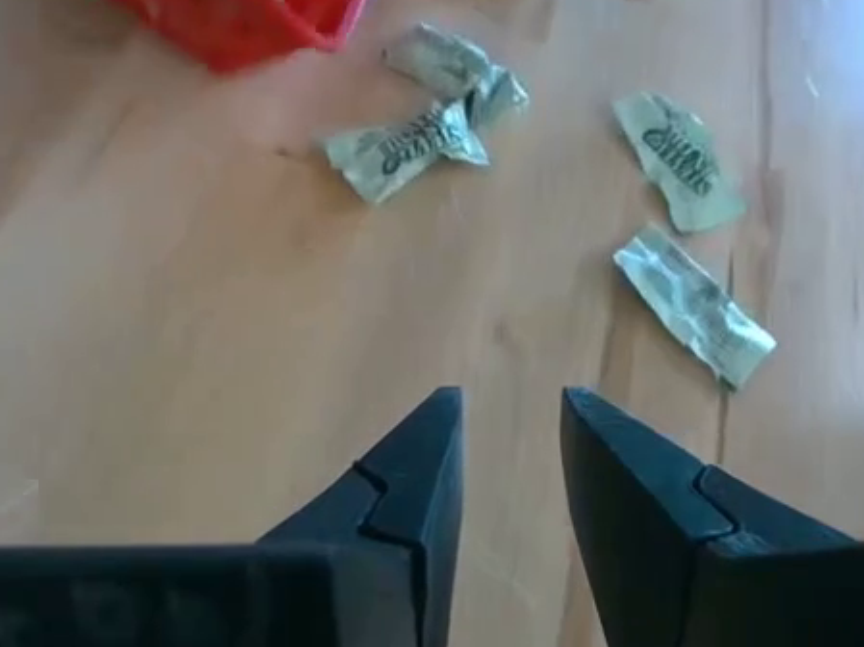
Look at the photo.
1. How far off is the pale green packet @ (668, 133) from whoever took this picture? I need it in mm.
243 mm
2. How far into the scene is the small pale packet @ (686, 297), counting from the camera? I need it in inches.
8.4 in
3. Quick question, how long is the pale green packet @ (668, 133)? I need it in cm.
6.0 cm
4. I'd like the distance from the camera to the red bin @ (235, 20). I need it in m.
0.176 m
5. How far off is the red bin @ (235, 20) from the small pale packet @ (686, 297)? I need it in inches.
6.5 in
